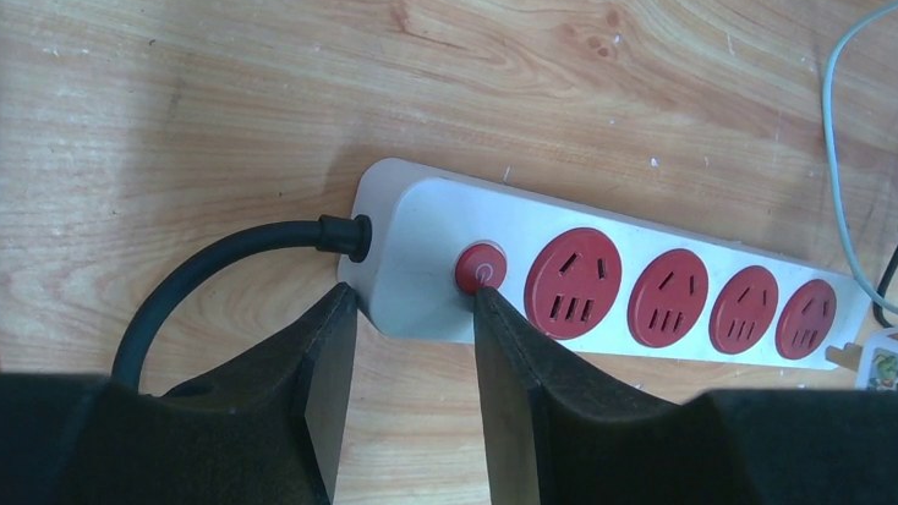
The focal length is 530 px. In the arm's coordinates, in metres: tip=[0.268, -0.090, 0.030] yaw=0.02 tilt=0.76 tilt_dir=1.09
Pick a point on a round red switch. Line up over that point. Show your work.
Round red switch: pixel (480, 270)
Spot straight below the gripper: (416, 292)
Error right in the picture ≈ 0.016 m
Error up in the picture ≈ 0.007 m
Picture right, in the arm's axes = (cos(yaw), sin(yaw)) = (cos(0.02), sin(0.02)) = (1.000, 0.020)
Picture up, in the arm's axes = (-sin(yaw), cos(yaw)) = (-0.020, 1.000)
Move = error right * picture right + error up * picture up = 0.016 * (1.000, 0.020) + 0.007 * (-0.020, 1.000) = (0.016, 0.007) m
Target = tip + move = (0.268, -0.090) + (0.016, 0.007) = (0.284, -0.083) m
Distance to move = sqrt(0.016^2 + 0.007^2) = 0.017 m
Lined up already (within 0.02 m)? 0.017 < 0.02, so yes
